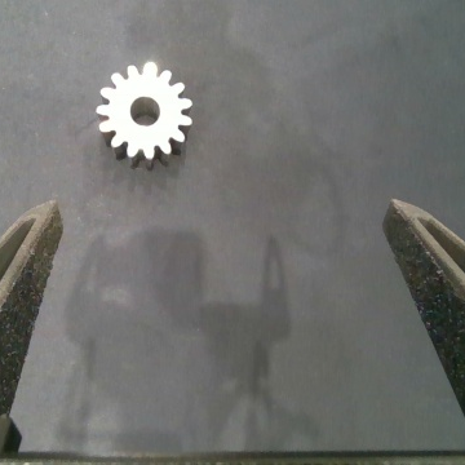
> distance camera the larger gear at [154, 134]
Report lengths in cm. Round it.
22
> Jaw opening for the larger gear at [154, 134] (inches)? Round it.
2
